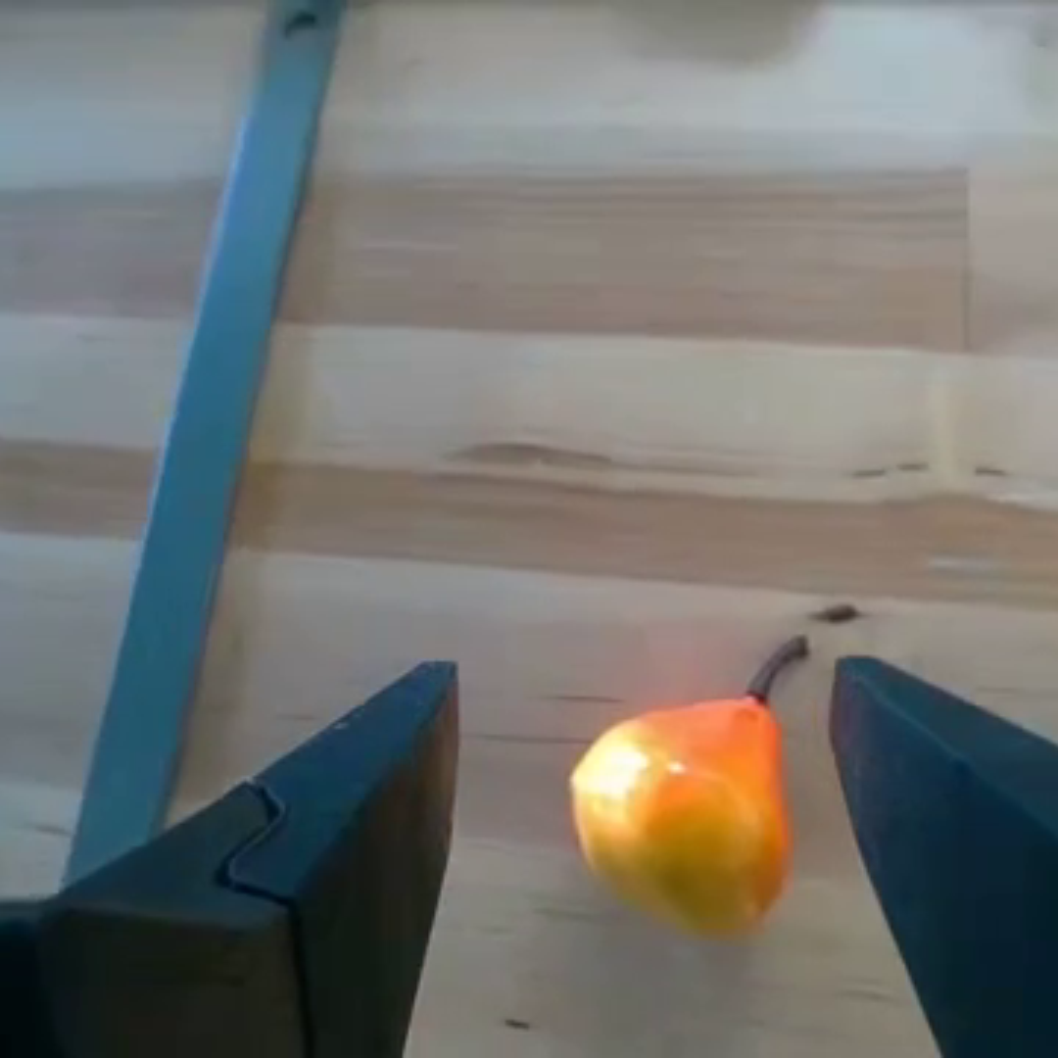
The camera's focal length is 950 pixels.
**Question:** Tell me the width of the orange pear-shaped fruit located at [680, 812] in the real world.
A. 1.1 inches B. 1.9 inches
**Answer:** A

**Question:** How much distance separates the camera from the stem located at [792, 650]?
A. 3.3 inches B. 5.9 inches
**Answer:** B

